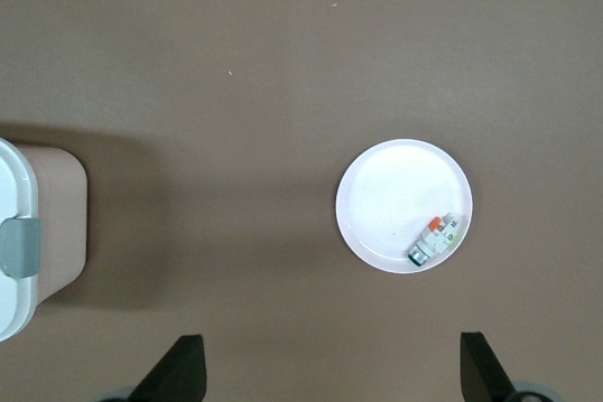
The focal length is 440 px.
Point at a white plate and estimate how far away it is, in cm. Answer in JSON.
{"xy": [405, 183], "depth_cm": 59.9}
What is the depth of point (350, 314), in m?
0.626
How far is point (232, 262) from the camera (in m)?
0.620
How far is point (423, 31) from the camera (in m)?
0.577
